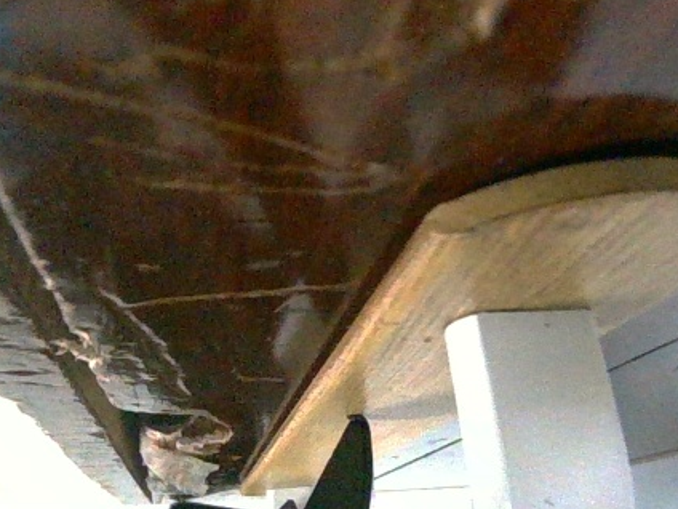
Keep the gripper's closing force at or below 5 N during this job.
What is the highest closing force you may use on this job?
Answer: The highest closing force I may use is 5 N.
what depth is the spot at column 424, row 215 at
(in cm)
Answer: approximately 5.1 centimeters
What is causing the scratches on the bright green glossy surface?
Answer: The surface is dark brown; cause not visible.
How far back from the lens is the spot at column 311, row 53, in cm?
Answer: approximately 3.5 centimeters
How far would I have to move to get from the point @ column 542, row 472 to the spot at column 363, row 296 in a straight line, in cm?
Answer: approximately 2.4 centimeters
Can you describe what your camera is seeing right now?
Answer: A tilted close-up shows a dark, glossy, scratched surface beside a pale wooden board with a white post against it, with a dark pointed shape at the bottom edge.
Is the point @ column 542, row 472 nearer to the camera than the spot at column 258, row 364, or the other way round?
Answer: the point @ column 542, row 472
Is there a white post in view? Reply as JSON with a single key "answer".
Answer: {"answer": "yes"}
